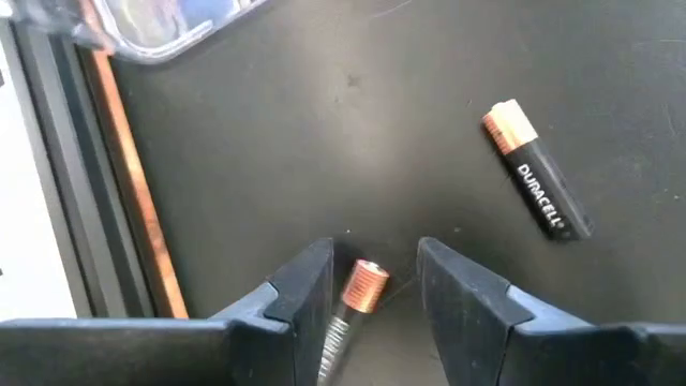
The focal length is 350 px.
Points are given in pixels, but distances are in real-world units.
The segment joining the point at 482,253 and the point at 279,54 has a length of 90 mm.
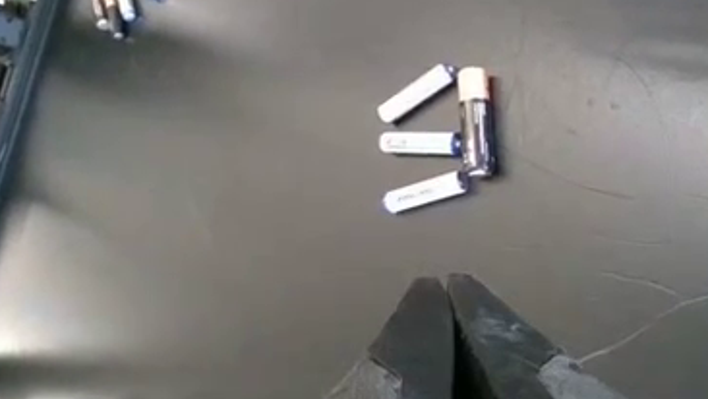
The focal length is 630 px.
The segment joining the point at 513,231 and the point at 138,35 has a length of 353 mm.
